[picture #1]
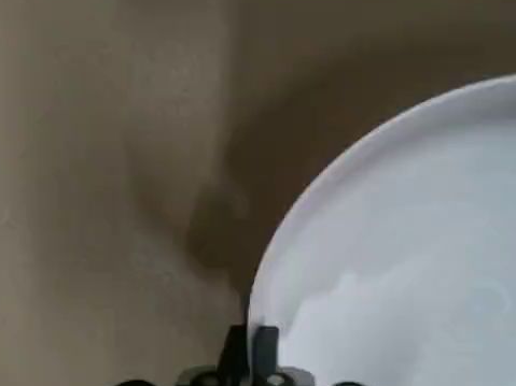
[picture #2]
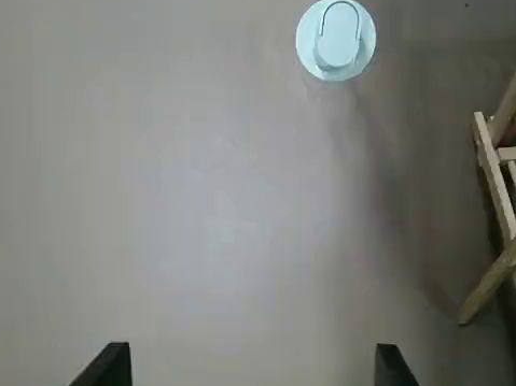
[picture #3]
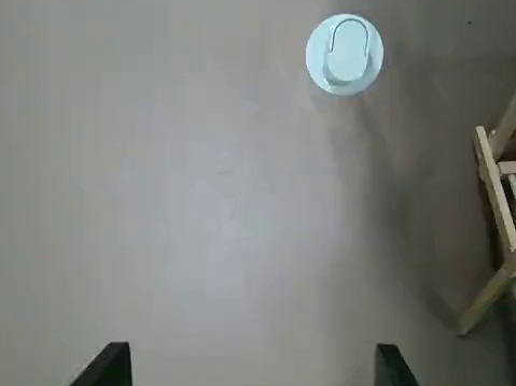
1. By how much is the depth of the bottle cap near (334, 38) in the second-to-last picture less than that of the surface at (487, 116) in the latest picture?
23.5 cm
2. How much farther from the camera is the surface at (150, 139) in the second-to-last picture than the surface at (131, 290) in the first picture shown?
41.1 cm
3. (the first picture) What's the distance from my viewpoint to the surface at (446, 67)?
Approximately 13.4 cm
